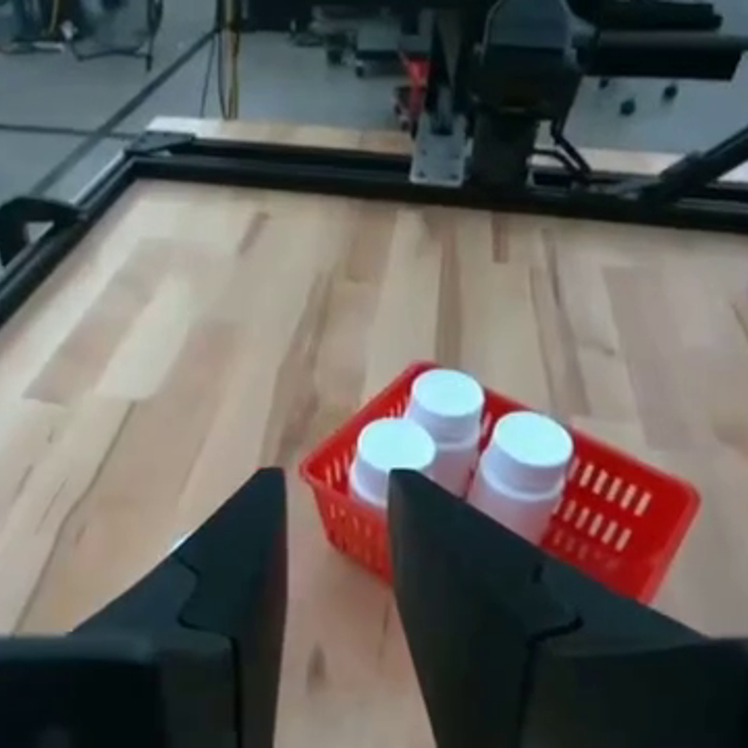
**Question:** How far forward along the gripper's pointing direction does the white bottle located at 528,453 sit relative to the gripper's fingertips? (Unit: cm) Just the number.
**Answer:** 17.6

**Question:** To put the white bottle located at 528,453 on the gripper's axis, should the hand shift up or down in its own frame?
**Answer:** down

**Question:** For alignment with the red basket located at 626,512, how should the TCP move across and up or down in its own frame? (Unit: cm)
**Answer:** 15.8 to the right and 11.5 down

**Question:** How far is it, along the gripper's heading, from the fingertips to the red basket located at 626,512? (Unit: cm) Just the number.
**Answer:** 18.7

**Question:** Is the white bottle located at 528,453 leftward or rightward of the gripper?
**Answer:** right

